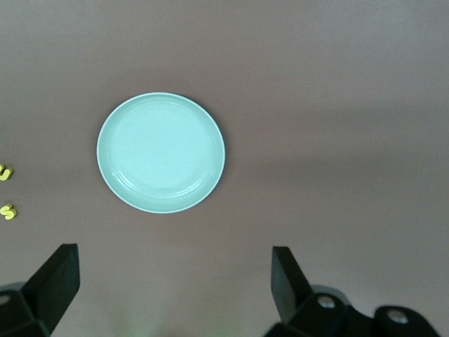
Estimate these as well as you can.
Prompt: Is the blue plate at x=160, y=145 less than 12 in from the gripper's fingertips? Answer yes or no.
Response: no

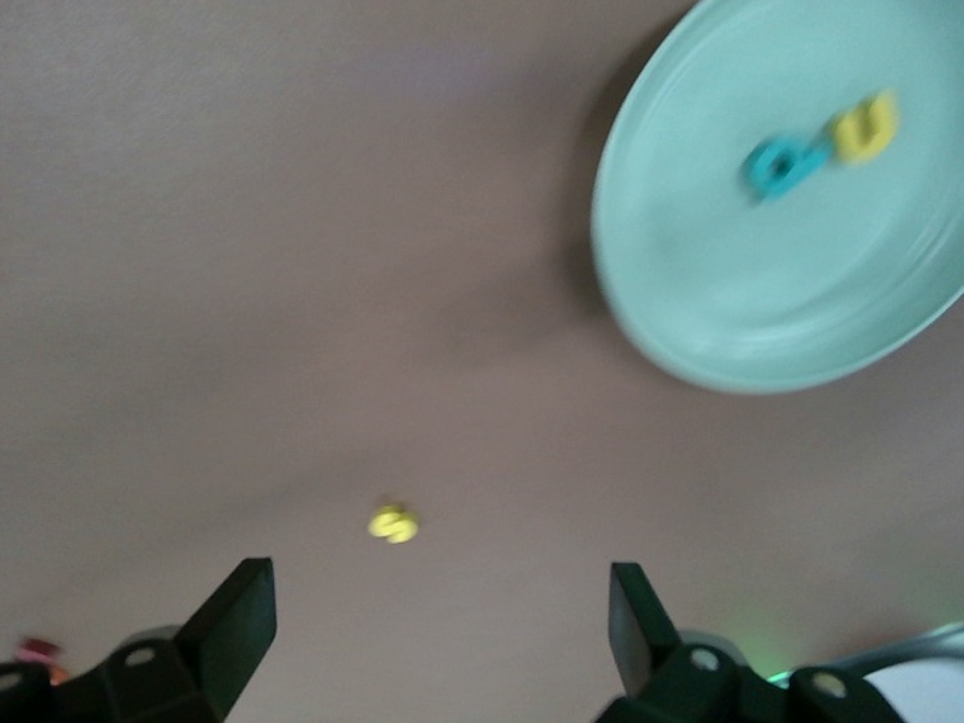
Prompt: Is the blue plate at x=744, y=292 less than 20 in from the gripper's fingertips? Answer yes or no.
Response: yes

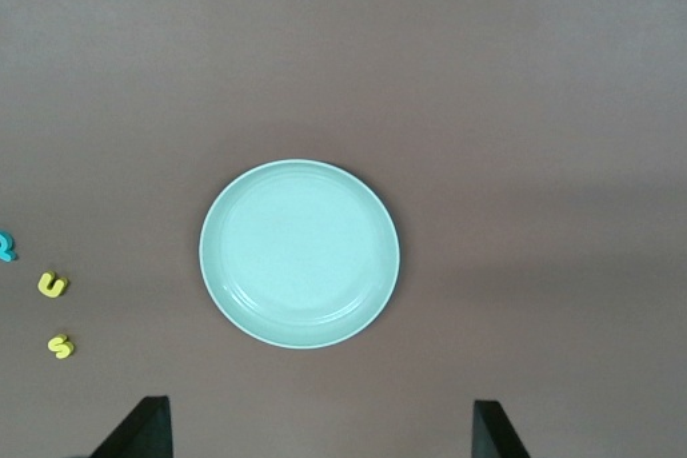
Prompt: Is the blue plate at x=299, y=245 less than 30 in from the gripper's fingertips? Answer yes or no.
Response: yes

